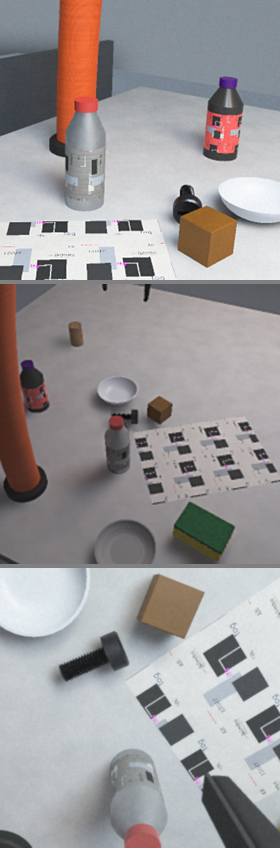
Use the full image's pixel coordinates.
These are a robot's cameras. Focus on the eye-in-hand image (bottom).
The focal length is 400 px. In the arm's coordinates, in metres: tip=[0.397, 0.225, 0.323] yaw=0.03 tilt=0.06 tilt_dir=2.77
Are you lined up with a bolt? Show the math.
Bolt: at (97, 658)
Going straight down, the gripper lands at: (91, 633)
Error right in the picture ≈ 0.007 m
Error up in the picture ≈ -0.021 m
Picture right, in the arm's axes = (cos(yaw), sin(yaw)) = (cos(0.03), sin(0.03)) = (1.000, 0.030)
Picture up, in the arm's axes = (-sin(yaw), cos(yaw)) = (-0.030, 1.000)
Move = error right × picture right + error up × picture up = 0.007 × (1.000, 0.030) + (-0.021) × (-0.030, 1.000) = (0.008, -0.021) m
Target = tip + move = (0.397, 0.225) + (0.008, -0.021) = (0.405, 0.204) m
Length of the move = √(0.008² + (-0.021)²) = 0.022 m
Lined up (within 0.02 m)? 0.022 ≥ 0.02, so no
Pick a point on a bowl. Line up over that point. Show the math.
Bowl: at (32, 597)
Going straight down, the gripper lands at: (91, 633)
Error right in the picture ≈ -0.060 m
Error up in the picture ≈ 0.037 m
Picture right, in the arm's axes = (cos(yaw), sin(yaw)) = (cos(0.03), sin(0.03)) = (1.000, 0.030)
Picture up, in the arm's axes = (-sin(yaw), cos(yaw)) = (-0.030, 1.000)
Move = error right × picture right + error up × picture up = -0.060 × (1.000, 0.030) + 0.037 × (-0.030, 1.000) = (-0.061, 0.035) m
Target = tip + move = (0.397, 0.225) + (-0.061, 0.035) = (0.336, 0.260) m
Length of the move = √((-0.061)² + 0.035²) = 0.070 m
Already lined up (within 0.02 m)? 0.070 ≥ 0.02, so no
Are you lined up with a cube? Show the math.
Cube: at (170, 605)
Going straight down, the gripper lands at: (91, 633)
Error right in the picture ≈ 0.073 m
Error up in the picture ≈ 0.032 m
Picture right, in the arm's axes = (cos(yaw), sin(yaw)) = (cos(0.03), sin(0.03)) = (1.000, 0.030)
Picture up, in the arm's axes = (-sin(yaw), cos(yaw)) = (-0.030, 1.000)
Move = error right × picture right + error up × picture up = 0.073 × (1.000, 0.030) + 0.032 × (-0.030, 1.000) = (0.072, 0.034) m
Target = tip + move = (0.397, 0.225) + (0.072, 0.034) = (0.469, 0.259) m
Length of the move = √(0.072² + 0.034²) = 0.080 m
Lined up (within 0.02 m)? 0.080 ≥ 0.02, so no
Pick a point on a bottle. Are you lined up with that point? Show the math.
Bottle: at (136, 800)
Going straight down, the gripper lands at: (91, 633)
Error right in the picture ≈ 0.045 m
Error up in the picture ≈ -0.132 m
Picture right, in the arm's axes = (cos(yaw), sin(yaw)) = (cos(0.03), sin(0.03)) = (1.000, 0.030)
Picture up, in the arm's axes = (-sin(yaw), cos(yaw)) = (-0.030, 1.000)
Move = error right × picture right + error up × picture up = 0.045 × (1.000, 0.030) + (-0.132) × (-0.030, 1.000) = (0.049, -0.131) m
Target = tip + move = (0.397, 0.225) + (0.049, -0.131) = (0.446, 0.094) m
Length of the move = √(0.049² + (-0.131)²) = 0.140 m
Lined up (within 0.02 m)? 0.140 ≥ 0.02, so no
